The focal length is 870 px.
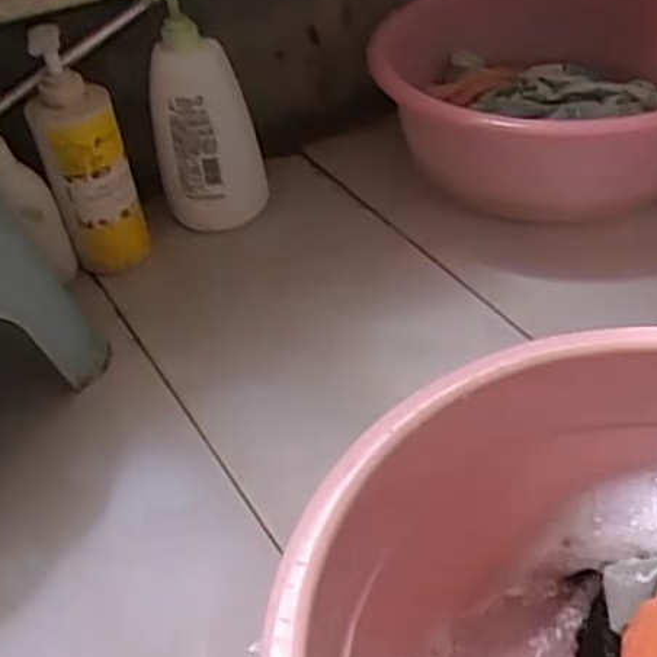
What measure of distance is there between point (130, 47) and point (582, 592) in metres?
0.647

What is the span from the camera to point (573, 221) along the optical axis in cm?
88.1

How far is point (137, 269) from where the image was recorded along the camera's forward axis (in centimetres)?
88.0

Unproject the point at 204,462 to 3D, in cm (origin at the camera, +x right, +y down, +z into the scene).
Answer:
(-10.2, 11.1, 71.1)

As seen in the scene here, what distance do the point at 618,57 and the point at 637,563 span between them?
2.472ft

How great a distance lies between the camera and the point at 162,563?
64.2cm

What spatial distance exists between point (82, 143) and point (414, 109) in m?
0.308

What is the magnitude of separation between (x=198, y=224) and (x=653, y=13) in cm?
57.4

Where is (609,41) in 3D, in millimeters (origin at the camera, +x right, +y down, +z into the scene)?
(339, -346, 1046)

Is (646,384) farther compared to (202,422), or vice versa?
(202,422)

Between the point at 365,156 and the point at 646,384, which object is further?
the point at 365,156

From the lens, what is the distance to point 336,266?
87.3 centimetres

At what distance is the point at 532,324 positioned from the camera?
817mm

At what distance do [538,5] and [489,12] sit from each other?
58 millimetres

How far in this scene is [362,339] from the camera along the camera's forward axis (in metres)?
0.800

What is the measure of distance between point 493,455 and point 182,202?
49.2 cm

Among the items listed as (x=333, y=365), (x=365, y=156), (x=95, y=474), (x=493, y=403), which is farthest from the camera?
(x=365, y=156)

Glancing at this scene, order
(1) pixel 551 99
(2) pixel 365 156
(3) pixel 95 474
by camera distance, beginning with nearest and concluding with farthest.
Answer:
(3) pixel 95 474 < (1) pixel 551 99 < (2) pixel 365 156

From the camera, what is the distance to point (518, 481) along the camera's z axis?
55.6 cm

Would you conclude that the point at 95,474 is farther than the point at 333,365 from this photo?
No

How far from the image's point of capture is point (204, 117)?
2.780 ft

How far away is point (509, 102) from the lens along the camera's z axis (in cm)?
91.9

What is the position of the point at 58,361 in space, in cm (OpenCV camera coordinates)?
(-22.9, 2.8, 74.2)
